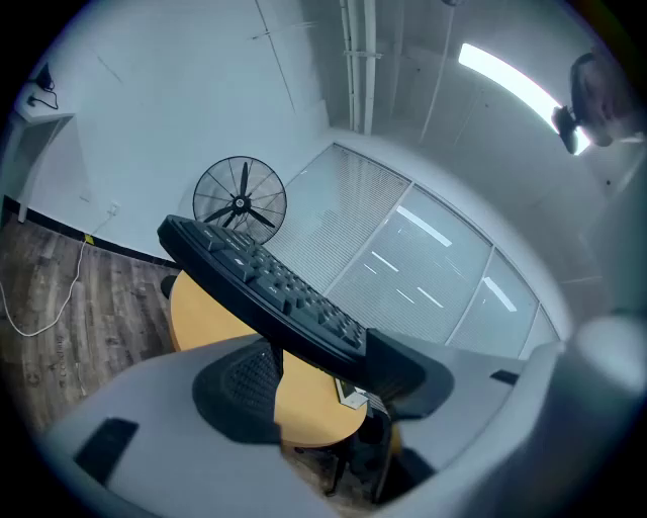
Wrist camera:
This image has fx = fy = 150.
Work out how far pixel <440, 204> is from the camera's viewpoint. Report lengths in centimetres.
128.1 centimetres
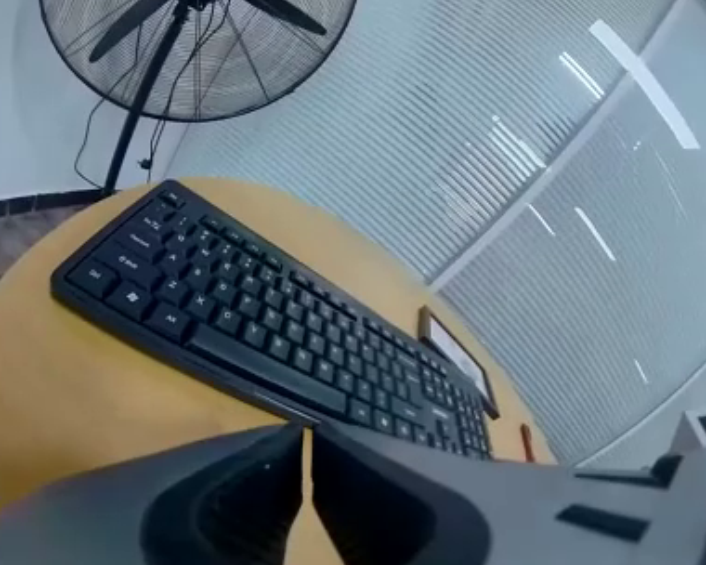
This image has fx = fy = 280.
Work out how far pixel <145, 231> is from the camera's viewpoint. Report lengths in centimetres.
14.7 centimetres
